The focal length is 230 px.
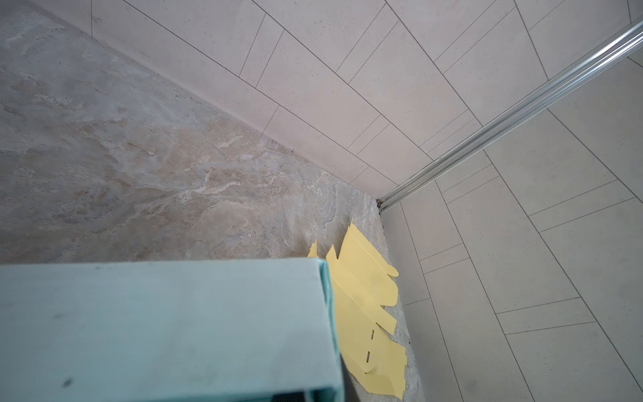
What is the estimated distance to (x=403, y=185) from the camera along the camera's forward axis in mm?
744

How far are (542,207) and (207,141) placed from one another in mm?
697

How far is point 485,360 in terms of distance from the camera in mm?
474

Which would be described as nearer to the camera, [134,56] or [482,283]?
[134,56]

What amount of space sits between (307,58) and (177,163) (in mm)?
314

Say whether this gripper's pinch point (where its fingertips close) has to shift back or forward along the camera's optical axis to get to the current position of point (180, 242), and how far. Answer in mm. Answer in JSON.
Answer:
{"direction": "forward", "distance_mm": 228}

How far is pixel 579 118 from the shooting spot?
1.548ft

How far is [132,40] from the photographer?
1.358ft

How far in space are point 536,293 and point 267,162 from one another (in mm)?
604

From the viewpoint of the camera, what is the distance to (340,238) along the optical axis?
1.798ft

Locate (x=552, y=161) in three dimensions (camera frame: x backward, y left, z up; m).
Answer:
(-0.484, -0.521, 0.111)

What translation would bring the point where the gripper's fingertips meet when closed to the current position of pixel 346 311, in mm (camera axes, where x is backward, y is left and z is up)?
(-357, -73, -127)

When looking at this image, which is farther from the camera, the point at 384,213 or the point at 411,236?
the point at 384,213

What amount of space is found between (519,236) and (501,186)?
0.396 feet

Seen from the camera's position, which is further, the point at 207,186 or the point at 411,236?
the point at 411,236

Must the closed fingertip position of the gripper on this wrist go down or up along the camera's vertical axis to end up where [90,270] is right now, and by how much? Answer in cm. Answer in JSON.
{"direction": "up", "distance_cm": 3.6}

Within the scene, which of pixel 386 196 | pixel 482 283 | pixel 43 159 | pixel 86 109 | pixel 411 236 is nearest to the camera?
pixel 43 159

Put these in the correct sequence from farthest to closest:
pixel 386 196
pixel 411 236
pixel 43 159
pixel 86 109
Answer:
pixel 386 196
pixel 411 236
pixel 86 109
pixel 43 159

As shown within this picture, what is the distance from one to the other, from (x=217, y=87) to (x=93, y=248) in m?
0.372

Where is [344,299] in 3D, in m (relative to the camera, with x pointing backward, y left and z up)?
(-0.463, -0.071, -0.160)

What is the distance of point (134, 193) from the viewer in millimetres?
314

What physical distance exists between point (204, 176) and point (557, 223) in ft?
2.252

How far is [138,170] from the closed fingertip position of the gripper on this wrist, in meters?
0.364

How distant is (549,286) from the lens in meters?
0.433

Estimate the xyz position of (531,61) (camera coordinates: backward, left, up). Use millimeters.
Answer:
(-474, -464, 305)

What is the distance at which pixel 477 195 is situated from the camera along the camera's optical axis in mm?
581

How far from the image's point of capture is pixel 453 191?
0.631m
